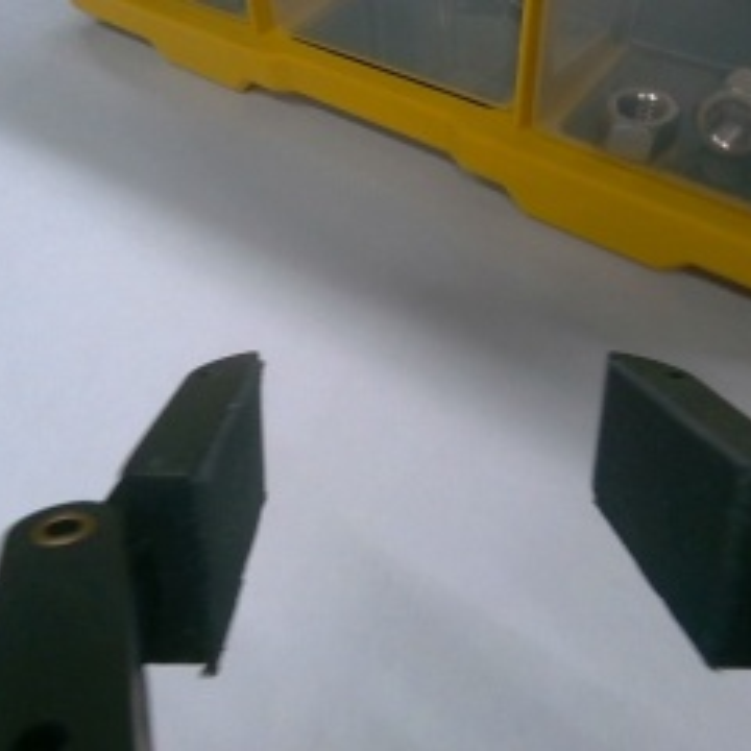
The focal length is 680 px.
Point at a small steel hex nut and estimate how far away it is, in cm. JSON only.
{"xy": [643, 107], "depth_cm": 18.7}
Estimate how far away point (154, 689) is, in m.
0.153
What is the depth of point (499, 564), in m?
0.163
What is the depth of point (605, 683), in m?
0.146
